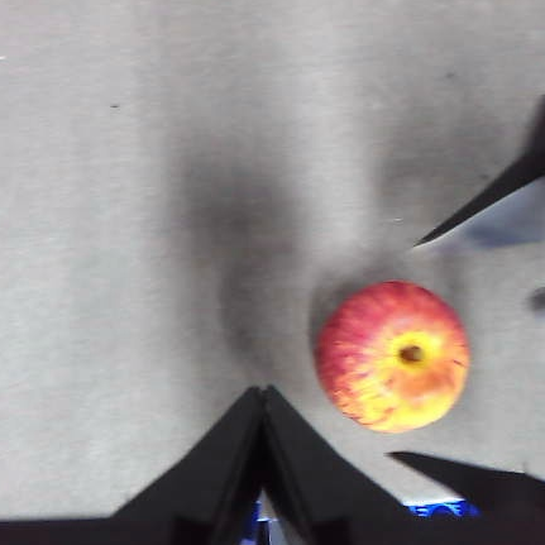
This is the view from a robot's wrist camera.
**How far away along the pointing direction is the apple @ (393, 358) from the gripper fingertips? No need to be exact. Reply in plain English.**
Looks like 0.16 metres.

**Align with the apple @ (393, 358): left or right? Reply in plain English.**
right

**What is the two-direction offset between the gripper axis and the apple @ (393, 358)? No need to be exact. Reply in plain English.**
Move 0.07 metres right and 0.06 metres down.

